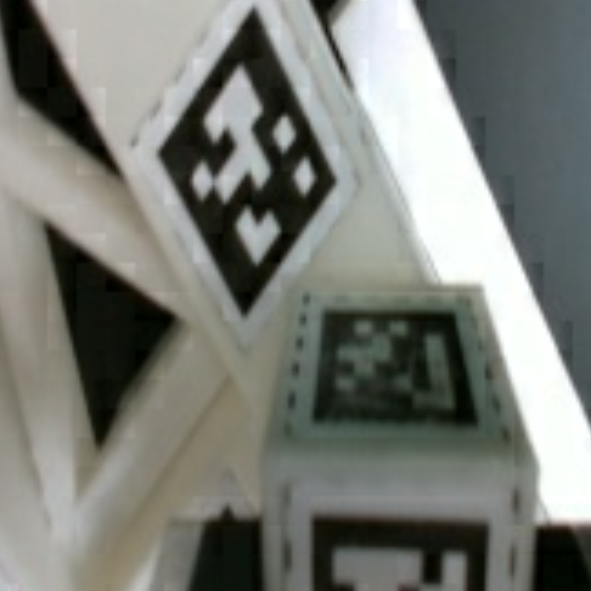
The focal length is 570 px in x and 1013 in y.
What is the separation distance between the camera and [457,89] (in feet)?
0.605

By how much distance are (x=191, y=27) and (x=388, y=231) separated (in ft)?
0.132

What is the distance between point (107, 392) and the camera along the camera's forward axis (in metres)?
0.204

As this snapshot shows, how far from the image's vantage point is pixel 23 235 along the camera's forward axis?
0.123 metres

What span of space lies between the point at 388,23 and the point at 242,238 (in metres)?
0.068

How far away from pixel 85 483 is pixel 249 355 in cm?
4.5

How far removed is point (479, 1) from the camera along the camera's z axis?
0.587 feet

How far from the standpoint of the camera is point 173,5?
9.9 centimetres

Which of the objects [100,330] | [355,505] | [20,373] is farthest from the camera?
[100,330]

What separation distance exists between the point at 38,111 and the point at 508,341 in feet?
0.495

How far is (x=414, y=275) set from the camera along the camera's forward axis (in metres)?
0.105

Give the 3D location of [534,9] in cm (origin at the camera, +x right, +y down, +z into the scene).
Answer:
(7.7, -5.2, 17.9)

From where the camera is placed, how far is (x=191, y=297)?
10.8cm

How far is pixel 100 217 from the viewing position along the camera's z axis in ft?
0.388

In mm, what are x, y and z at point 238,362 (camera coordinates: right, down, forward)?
(-11, 7, 110)

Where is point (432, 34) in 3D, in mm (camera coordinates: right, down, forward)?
(44, -47, 181)

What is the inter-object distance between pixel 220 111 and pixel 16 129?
4.4 centimetres

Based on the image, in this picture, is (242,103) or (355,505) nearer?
(355,505)

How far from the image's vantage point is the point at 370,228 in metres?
0.105

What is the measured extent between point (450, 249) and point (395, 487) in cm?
10.2

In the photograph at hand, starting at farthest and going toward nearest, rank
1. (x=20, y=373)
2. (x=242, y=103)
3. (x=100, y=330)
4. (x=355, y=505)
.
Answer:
(x=100, y=330) > (x=20, y=373) > (x=242, y=103) > (x=355, y=505)

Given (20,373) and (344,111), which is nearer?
(344,111)
